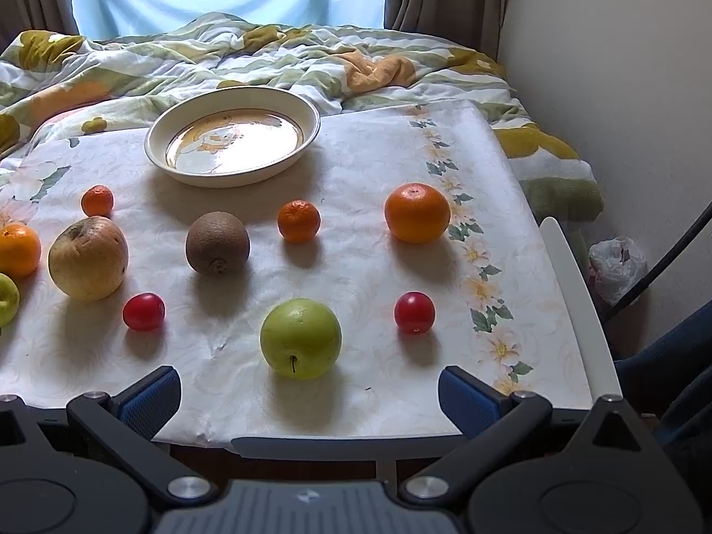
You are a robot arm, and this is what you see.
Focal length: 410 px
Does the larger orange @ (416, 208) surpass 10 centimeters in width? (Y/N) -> N
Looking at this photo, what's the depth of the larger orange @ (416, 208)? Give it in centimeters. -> 32.7 centimeters
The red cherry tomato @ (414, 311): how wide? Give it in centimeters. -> 3.0 centimeters
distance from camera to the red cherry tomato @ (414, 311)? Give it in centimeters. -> 28.4 centimeters
